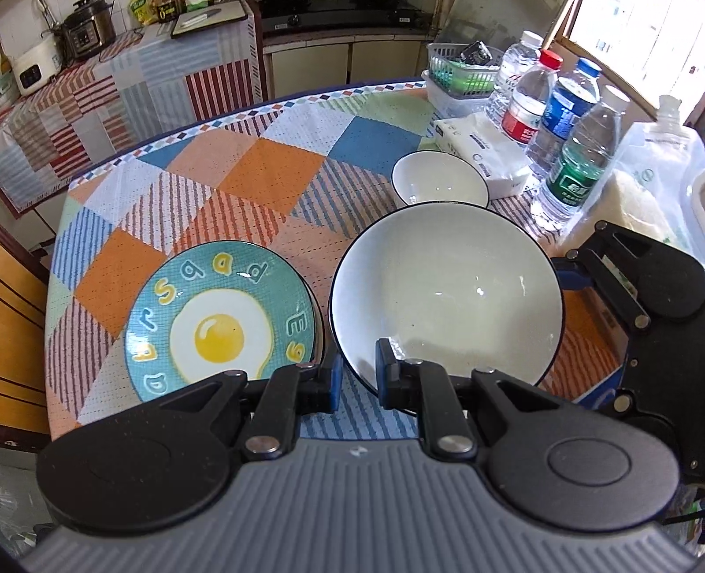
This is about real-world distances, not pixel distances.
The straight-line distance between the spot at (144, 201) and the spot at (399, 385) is 48.2 cm.
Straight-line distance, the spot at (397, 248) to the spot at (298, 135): 39.4 cm.
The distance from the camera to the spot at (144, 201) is 41.4 cm.
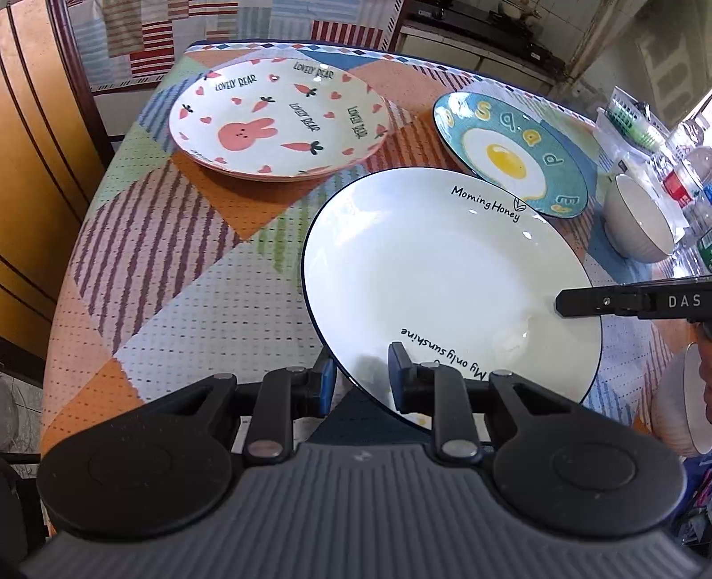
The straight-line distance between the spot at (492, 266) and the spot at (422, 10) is 121.1 cm.
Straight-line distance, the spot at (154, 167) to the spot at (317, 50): 30.1 cm.
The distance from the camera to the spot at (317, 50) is 39.5 cm.
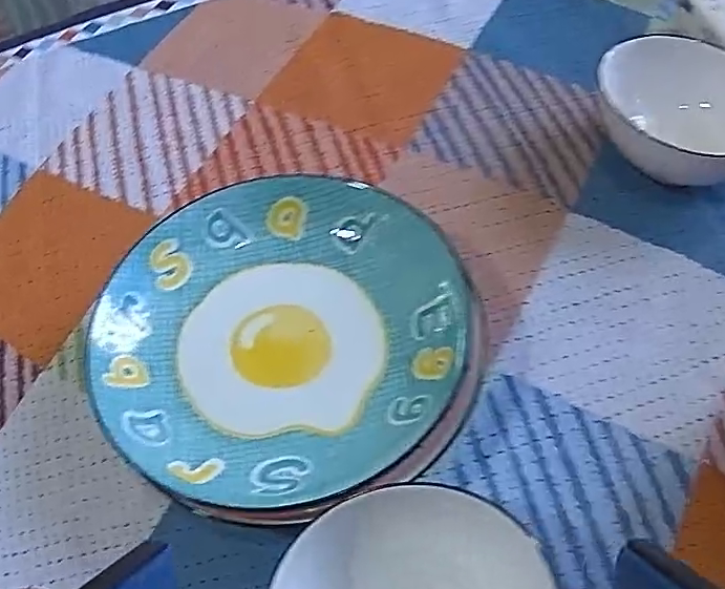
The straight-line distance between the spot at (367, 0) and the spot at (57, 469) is 44.5 cm.
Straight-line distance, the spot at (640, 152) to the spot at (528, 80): 13.5 cm.
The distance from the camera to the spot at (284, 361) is 40.4 cm.
